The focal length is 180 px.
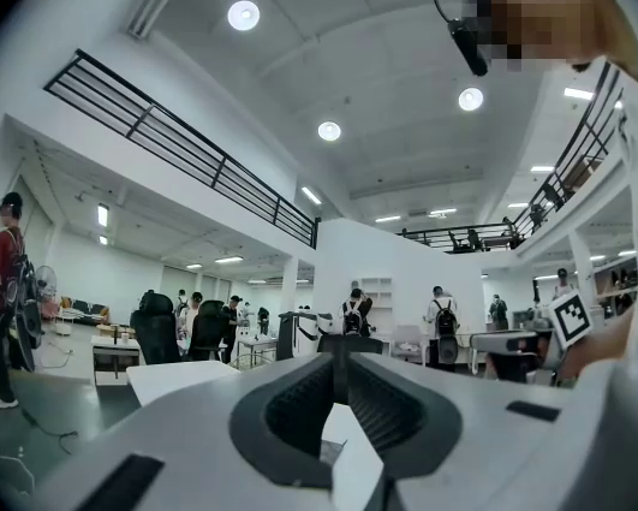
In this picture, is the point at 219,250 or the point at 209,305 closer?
the point at 209,305

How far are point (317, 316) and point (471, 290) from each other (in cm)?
325.8

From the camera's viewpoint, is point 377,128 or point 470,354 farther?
point 377,128

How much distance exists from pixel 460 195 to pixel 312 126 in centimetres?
633.5

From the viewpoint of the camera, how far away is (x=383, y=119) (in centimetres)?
416.8

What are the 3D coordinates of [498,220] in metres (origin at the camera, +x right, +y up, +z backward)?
(7.446, 1.559, -5.434)

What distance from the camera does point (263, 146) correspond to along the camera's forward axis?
13.768ft

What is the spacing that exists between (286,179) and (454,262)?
4.758 meters

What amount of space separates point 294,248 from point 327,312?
1755mm

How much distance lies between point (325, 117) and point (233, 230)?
4.049 meters

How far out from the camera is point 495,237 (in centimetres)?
401.0

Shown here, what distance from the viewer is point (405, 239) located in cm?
393.7

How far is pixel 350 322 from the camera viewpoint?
3113 millimetres

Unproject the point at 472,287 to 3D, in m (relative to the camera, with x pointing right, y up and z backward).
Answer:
(3.155, -0.660, -2.926)

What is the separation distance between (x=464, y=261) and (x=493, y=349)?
413.8 centimetres

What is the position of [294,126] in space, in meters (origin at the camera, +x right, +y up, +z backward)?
(-0.759, 3.719, -4.637)

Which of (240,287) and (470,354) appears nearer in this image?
(470,354)

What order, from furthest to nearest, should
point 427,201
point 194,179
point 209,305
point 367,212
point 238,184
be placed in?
1. point 367,212
2. point 427,201
3. point 238,184
4. point 194,179
5. point 209,305

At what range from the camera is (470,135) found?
12.031ft

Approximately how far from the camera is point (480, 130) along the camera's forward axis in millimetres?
3385

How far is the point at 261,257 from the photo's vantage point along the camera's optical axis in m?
5.018

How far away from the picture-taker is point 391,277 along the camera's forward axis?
3787 millimetres

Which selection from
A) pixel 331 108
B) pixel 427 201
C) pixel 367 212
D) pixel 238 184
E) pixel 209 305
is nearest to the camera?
pixel 209 305
